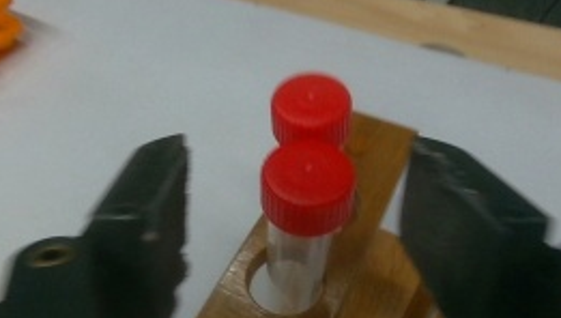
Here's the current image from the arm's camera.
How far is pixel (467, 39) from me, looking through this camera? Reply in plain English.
From the viewpoint of this photo, pixel (467, 39) is 38.7 centimeters away.
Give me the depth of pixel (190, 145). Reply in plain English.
Pixel (190, 145) has a depth from the camera of 28.9 centimeters.
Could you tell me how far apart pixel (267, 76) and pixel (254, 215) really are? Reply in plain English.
The distance separating pixel (267, 76) and pixel (254, 215) is roughly 11.9 centimeters.
